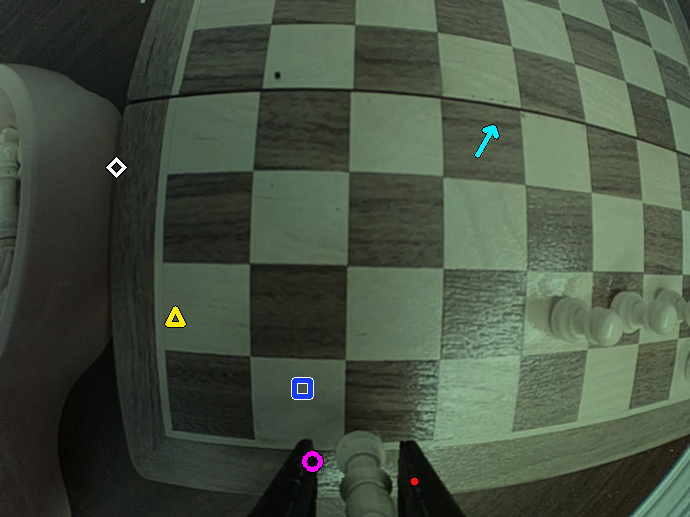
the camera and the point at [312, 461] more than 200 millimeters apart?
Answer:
Nope.
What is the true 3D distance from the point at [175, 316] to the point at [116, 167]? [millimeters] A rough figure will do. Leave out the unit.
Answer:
58
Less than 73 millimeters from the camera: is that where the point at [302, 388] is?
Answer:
Nope.
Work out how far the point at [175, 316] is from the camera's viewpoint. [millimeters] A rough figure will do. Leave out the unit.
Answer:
109
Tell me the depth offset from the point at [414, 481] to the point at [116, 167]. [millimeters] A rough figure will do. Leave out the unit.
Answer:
37
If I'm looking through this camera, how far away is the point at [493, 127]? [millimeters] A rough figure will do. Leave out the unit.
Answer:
114
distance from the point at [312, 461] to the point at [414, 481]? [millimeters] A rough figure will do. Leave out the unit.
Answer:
28
